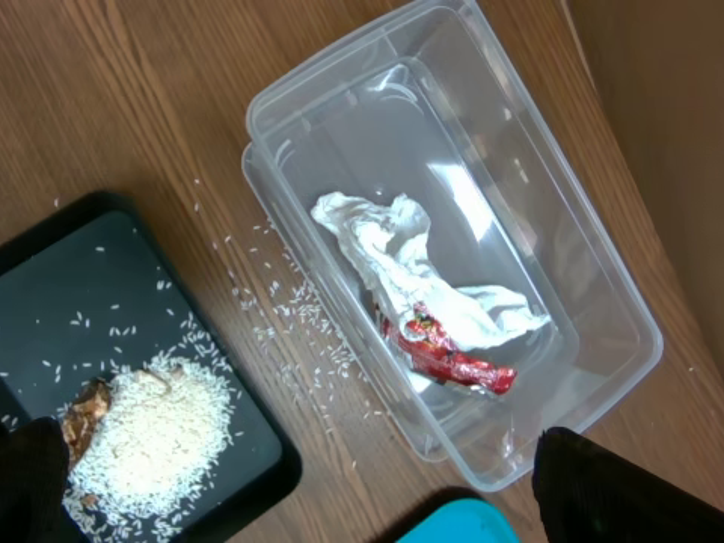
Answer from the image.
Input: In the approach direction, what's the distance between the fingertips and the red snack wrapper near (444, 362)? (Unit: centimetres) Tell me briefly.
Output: Looks like 25.8 centimetres.
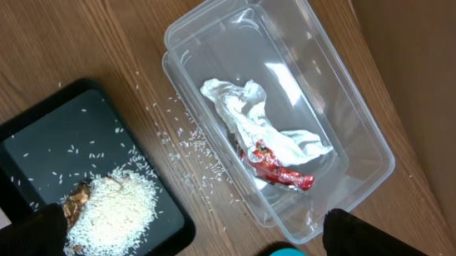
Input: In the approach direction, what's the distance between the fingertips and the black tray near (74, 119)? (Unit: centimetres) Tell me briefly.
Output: Looks like 27.4 centimetres.
